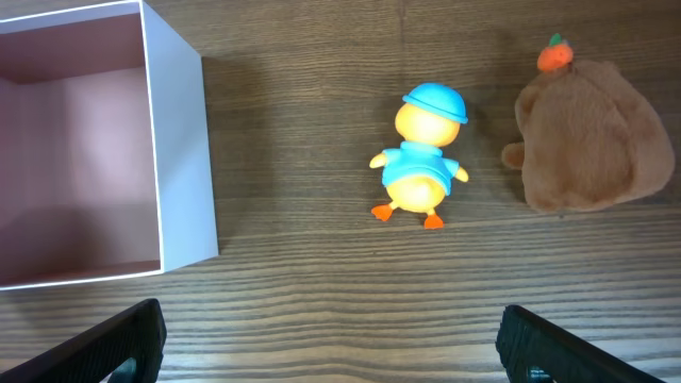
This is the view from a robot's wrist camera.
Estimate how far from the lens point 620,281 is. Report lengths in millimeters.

291 millimeters

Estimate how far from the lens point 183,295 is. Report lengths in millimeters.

315 millimeters

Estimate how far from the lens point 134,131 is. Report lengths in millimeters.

327 millimeters

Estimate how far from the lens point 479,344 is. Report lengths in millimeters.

296 millimeters

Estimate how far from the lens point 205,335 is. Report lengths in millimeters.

312 millimeters

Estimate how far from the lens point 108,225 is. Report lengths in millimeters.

324 millimeters

